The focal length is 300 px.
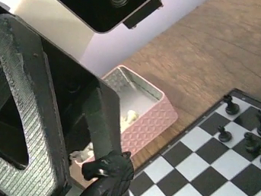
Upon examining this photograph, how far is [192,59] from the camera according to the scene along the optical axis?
57.2cm

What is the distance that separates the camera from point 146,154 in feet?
1.491

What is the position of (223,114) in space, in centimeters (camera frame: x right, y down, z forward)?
(12.2, 2.3, 41.9)

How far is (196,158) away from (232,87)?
14.3cm

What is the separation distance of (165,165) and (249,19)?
13.14 inches

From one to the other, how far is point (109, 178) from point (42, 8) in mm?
97

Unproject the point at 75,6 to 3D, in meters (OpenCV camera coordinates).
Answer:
(-0.027, -0.044, 0.142)

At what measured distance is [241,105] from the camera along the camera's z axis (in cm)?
41.6

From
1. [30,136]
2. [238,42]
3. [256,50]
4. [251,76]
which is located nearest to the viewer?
[30,136]

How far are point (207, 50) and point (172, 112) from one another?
16.8 centimetres

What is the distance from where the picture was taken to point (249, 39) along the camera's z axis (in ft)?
1.755

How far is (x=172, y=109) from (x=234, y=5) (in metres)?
0.298

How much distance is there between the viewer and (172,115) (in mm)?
471

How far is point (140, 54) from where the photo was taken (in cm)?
68.7

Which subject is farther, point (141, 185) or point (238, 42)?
point (238, 42)

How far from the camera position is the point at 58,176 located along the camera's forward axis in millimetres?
87

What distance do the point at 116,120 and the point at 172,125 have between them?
339mm

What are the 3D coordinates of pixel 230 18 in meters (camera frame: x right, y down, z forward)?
(0.187, -0.151, 0.612)

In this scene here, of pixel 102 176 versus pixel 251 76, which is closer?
pixel 102 176

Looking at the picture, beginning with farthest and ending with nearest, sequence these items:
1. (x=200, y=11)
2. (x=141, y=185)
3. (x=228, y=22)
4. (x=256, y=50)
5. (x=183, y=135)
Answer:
(x=200, y=11)
(x=228, y=22)
(x=256, y=50)
(x=183, y=135)
(x=141, y=185)

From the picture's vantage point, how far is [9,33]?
0.114 meters

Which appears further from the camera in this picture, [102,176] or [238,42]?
[238,42]

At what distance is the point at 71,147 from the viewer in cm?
16.1
